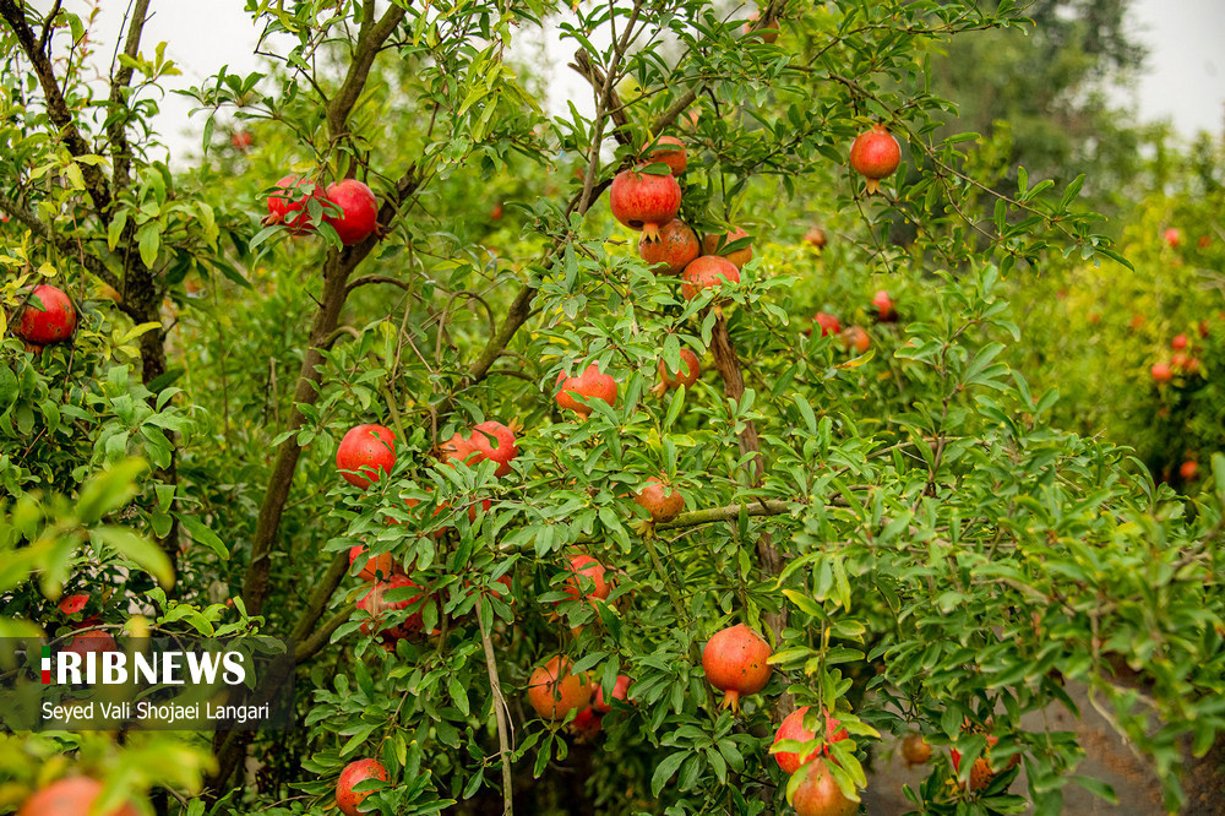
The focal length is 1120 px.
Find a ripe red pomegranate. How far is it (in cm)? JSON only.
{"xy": [736, 663], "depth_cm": 132.8}
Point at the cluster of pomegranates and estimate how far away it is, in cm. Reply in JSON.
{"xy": [337, 215], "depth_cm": 152.6}
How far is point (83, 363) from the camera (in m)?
1.57
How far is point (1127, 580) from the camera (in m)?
1.01
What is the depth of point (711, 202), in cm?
166.8
